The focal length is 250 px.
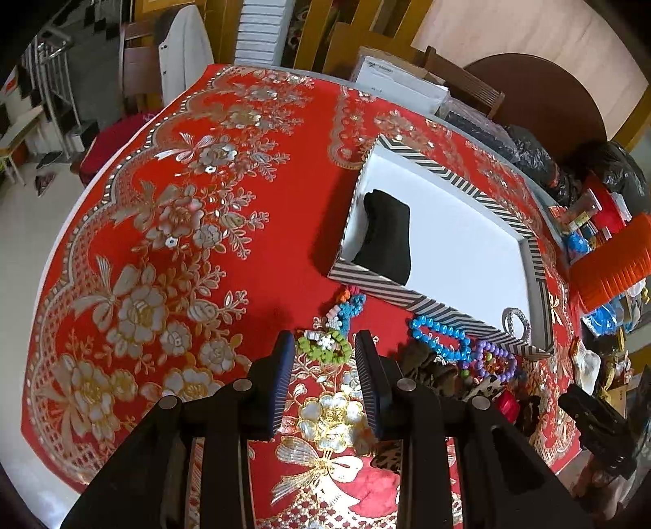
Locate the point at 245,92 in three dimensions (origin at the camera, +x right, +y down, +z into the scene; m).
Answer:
(-0.147, -0.332, 0.356)

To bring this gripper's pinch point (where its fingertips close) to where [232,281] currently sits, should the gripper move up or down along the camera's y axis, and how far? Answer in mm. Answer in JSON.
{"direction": "up", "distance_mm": 28}

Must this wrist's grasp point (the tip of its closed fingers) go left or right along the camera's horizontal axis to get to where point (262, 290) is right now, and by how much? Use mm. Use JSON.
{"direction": "left", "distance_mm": 54}

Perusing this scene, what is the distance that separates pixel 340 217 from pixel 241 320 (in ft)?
0.487

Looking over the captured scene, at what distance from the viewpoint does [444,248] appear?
11.29 inches

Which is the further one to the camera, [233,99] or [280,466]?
[233,99]

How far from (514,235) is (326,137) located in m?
0.363

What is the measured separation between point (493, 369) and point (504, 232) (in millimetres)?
257

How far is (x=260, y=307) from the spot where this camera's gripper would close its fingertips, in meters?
0.088

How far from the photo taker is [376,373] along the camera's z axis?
3.37 inches

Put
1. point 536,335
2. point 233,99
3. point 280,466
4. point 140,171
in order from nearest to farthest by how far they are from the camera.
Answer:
point 280,466
point 140,171
point 536,335
point 233,99

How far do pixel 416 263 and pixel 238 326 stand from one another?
0.629 ft

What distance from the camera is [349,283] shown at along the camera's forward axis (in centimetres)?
22.2

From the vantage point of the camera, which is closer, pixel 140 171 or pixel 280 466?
pixel 280 466

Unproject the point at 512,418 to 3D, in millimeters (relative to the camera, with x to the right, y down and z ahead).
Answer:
(207, 160, 184)

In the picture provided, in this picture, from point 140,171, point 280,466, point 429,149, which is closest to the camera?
point 280,466

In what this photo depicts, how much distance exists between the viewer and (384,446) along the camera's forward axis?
6.66 inches

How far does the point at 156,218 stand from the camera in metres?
0.207

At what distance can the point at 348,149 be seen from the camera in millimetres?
333

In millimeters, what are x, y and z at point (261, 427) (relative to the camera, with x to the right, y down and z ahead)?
(-20, 47, 64)

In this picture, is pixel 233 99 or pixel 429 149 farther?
pixel 429 149

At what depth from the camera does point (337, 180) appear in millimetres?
293

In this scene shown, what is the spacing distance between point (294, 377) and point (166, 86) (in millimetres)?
1130

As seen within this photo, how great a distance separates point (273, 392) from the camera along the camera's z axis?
0.076 metres

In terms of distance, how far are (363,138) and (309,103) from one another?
131mm

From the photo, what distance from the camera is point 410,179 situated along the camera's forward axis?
0.331m

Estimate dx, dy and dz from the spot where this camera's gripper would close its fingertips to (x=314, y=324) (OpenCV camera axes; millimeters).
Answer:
(-9, 8, 75)
